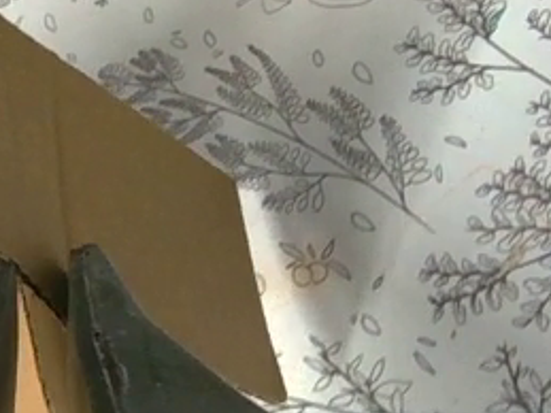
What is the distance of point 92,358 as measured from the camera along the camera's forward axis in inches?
3.86

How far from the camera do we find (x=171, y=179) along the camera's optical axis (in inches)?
7.36

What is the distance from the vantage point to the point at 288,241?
0.23 metres

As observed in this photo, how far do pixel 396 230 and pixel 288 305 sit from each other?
1.21 inches

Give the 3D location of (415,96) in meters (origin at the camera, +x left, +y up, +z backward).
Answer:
(-0.031, 0.026, -0.225)

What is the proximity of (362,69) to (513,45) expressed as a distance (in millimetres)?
34

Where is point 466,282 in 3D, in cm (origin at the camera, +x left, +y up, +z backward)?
(-3.8, -1.6, -21.0)

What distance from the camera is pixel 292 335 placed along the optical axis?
0.23 meters

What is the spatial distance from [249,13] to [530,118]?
3.13 inches

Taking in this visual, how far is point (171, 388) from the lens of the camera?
8.9cm

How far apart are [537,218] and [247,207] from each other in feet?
0.22

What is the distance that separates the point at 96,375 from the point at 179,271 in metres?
0.09

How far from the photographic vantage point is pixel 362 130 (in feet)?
0.75

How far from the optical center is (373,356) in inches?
8.47

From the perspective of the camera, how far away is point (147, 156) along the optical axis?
7.11 inches

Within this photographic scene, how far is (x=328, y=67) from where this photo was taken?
9.37 inches

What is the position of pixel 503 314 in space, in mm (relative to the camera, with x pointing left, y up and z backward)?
(-44, -21, -205)

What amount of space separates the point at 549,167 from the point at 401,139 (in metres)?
0.03
